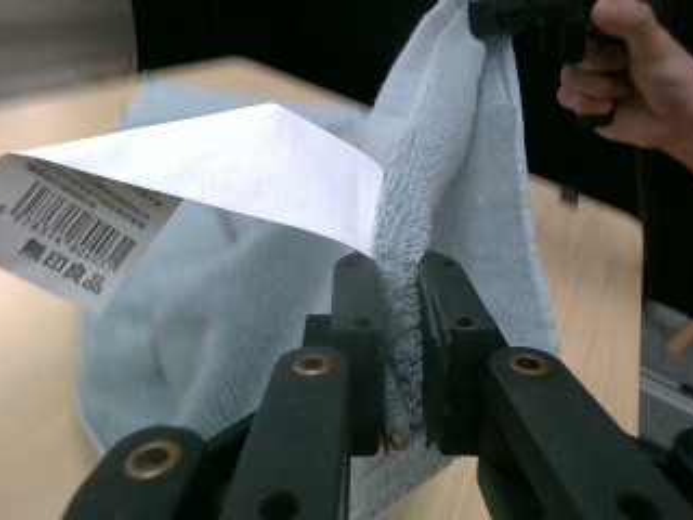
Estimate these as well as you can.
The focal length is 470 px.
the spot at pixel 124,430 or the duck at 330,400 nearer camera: duck not visible
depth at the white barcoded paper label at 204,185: 133mm
